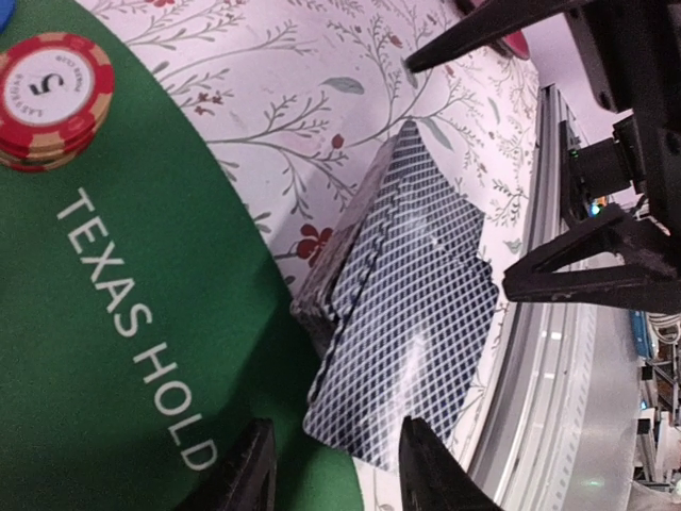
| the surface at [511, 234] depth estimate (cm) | 22 |
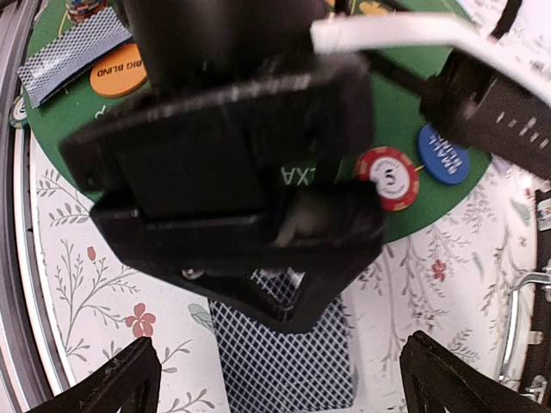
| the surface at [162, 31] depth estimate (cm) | 6 |
